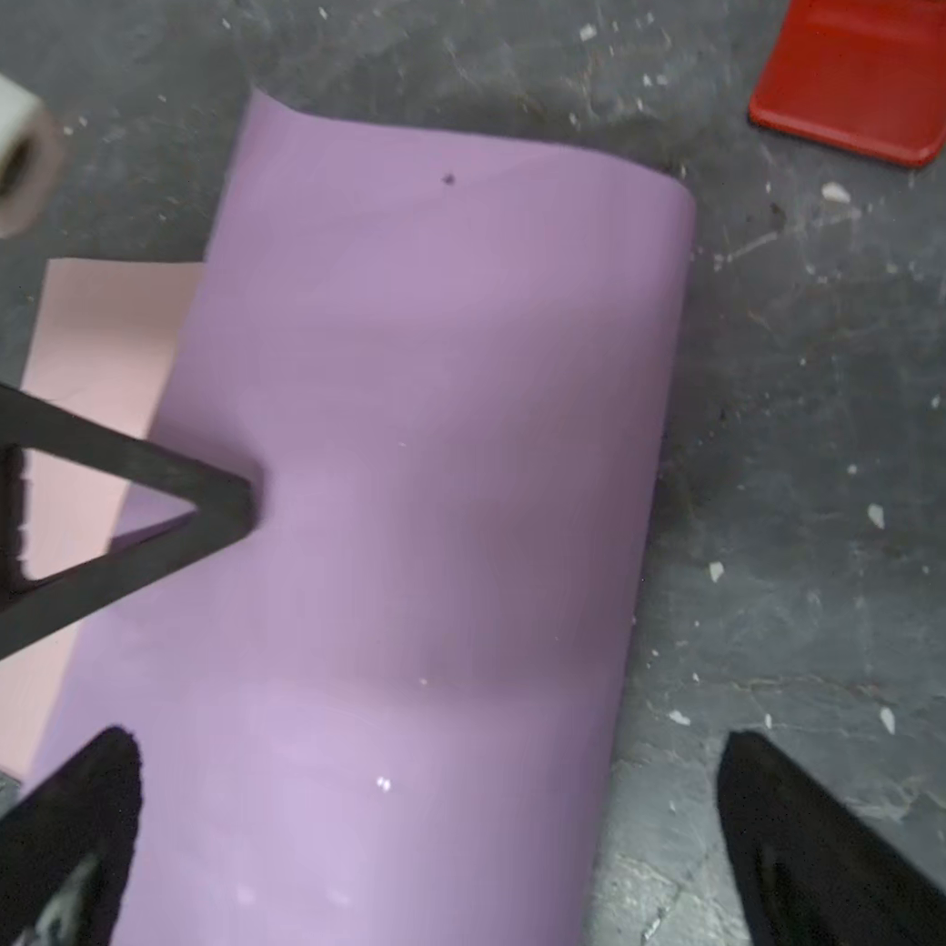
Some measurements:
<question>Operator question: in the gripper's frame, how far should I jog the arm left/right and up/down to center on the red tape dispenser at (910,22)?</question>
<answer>right: 13.1 cm, then up: 10.1 cm</answer>
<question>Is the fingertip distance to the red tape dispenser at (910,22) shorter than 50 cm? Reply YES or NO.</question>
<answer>YES</answer>
